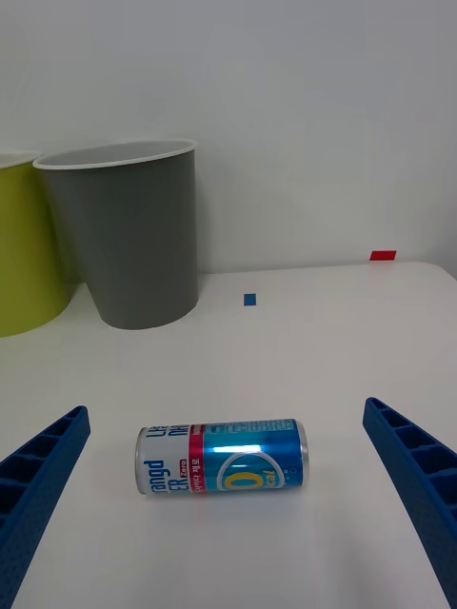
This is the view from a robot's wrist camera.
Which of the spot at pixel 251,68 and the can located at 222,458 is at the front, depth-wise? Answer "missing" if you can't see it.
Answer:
The can located at 222,458.
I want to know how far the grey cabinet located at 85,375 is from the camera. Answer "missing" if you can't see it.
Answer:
missing
